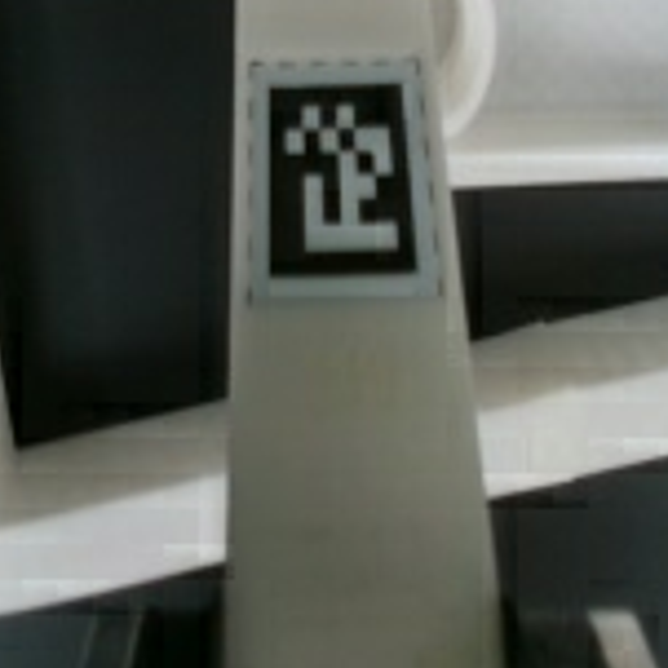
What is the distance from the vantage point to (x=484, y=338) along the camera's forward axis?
263 mm

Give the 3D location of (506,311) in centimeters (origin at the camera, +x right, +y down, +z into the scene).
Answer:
(6.4, -0.5, 26.2)

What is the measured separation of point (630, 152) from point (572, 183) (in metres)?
0.021

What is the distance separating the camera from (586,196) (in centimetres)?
25.3

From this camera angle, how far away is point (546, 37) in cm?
23.8

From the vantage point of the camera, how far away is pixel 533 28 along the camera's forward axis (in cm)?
23.7

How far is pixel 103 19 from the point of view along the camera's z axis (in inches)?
8.70

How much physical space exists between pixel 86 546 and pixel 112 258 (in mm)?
55

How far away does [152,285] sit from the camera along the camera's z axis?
242 millimetres

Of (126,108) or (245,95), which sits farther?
(126,108)

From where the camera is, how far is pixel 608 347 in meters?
0.262

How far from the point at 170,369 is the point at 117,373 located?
1.9cm

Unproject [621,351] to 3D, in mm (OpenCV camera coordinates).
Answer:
(106, 4, 262)

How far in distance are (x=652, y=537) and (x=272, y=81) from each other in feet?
0.812

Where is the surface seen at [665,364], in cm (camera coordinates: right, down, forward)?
(12.1, 0.6, 25.9)

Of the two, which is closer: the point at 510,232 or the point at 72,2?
the point at 72,2

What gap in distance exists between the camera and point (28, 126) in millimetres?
225

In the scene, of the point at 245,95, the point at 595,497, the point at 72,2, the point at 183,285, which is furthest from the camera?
the point at 595,497

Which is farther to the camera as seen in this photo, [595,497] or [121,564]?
[595,497]

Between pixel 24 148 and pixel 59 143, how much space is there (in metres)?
0.011

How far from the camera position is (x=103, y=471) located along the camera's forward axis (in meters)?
0.241

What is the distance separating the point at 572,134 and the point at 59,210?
17.6 cm

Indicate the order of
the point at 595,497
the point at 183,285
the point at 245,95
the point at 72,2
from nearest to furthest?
the point at 245,95 < the point at 72,2 < the point at 183,285 < the point at 595,497
